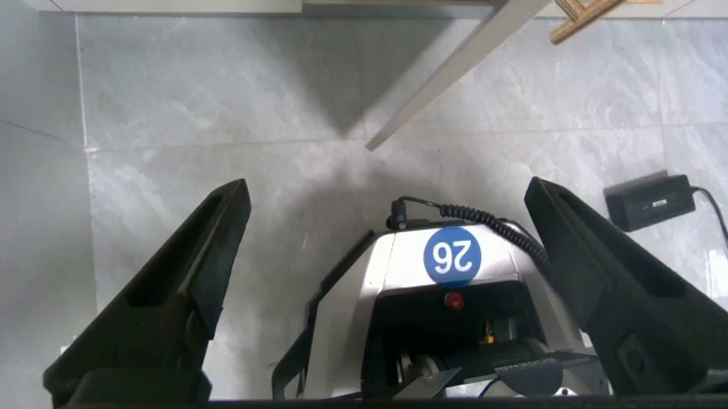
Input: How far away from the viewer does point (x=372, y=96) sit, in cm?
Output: 81.9 centimeters.
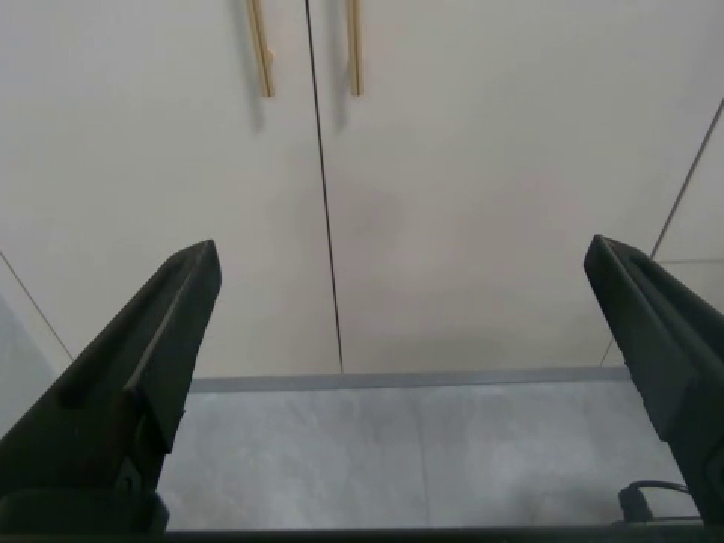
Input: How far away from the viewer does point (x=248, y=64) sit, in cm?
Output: 45.0 centimeters.
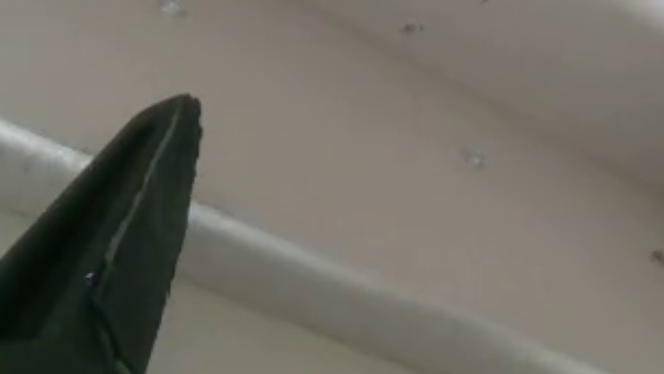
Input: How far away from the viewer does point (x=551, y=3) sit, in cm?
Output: 24.5 centimeters.
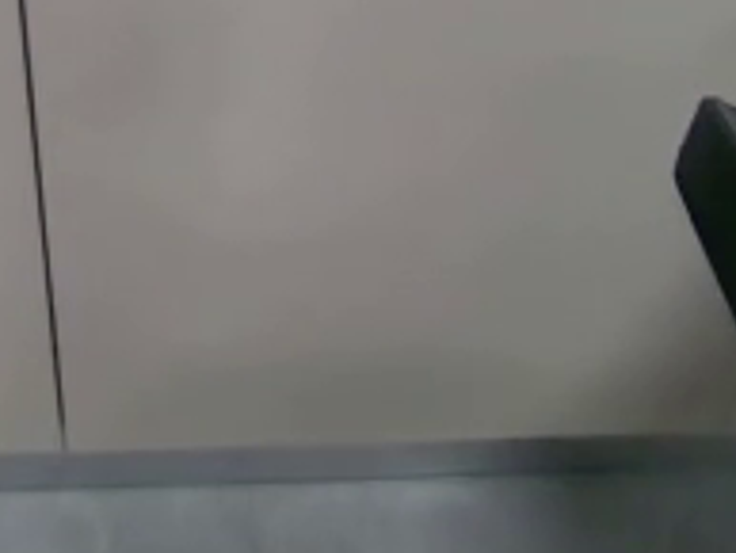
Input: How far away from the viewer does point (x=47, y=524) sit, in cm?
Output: 83.1 centimeters.
